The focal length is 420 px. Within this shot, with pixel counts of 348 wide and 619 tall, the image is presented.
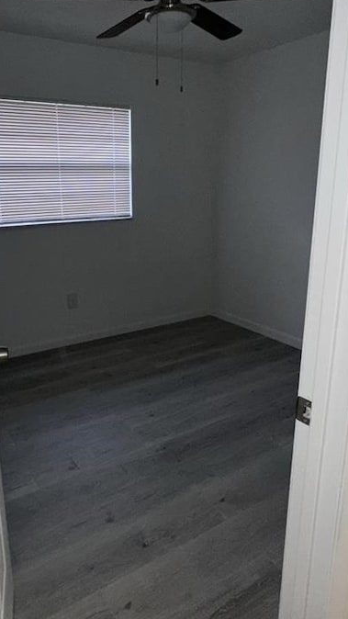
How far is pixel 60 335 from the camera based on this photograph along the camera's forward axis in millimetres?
3647

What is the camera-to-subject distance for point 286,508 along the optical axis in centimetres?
199

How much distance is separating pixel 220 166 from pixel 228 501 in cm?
317

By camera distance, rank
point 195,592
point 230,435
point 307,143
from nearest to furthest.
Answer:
point 195,592 → point 230,435 → point 307,143

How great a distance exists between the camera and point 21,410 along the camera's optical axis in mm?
2681

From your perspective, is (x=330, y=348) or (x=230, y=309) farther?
(x=230, y=309)

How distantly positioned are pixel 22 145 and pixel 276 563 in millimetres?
3037

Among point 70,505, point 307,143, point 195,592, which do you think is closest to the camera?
point 195,592

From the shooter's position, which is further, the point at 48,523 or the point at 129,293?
the point at 129,293

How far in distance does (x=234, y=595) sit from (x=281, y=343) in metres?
2.51

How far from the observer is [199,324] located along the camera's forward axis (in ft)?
14.1

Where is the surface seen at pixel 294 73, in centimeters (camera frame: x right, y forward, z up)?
(95, 336, 190)

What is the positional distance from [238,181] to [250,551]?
3176 millimetres

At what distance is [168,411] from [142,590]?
1200 millimetres

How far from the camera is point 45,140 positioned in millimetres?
3172

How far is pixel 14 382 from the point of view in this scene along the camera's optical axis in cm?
302

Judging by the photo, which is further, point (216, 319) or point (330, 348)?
point (216, 319)

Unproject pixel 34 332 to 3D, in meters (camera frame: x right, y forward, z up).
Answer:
(-1.18, 3.50, -0.19)

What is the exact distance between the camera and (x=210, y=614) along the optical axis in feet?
4.94

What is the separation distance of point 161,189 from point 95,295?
1.16 m

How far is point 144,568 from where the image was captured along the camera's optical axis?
165 centimetres

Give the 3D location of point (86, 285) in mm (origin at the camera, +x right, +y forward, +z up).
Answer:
(-781, 3684, 223)

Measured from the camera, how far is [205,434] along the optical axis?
8.13ft
